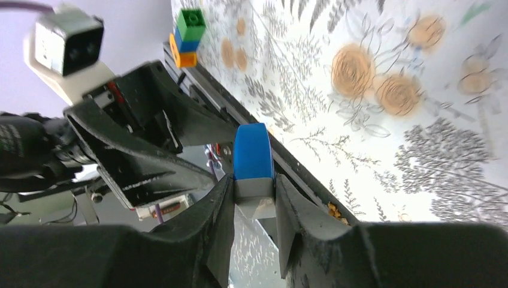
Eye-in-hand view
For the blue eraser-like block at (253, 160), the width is two centimetres.
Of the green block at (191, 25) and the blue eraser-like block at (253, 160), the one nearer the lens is the blue eraser-like block.
